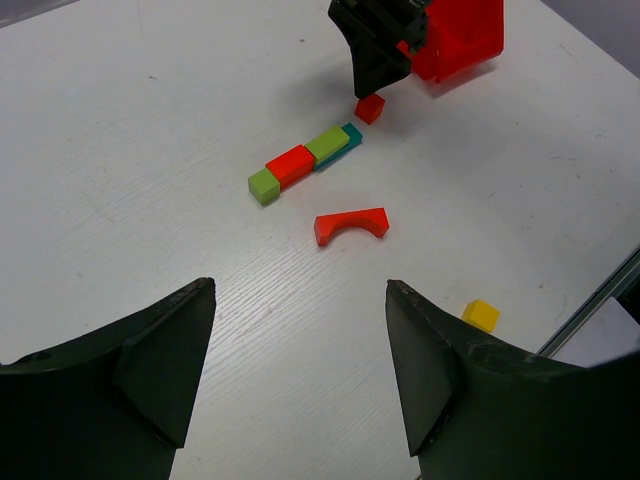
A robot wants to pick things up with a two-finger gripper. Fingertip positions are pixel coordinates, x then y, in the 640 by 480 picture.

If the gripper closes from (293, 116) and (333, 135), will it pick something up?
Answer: No

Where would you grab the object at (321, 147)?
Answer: [[290, 145], [341, 170]]

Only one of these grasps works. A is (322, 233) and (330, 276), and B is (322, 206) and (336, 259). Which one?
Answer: B

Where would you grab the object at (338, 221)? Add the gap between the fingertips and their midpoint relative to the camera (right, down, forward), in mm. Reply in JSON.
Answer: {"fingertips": [[345, 210], [351, 237]], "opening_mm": 33, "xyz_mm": [39, -22, 432]}

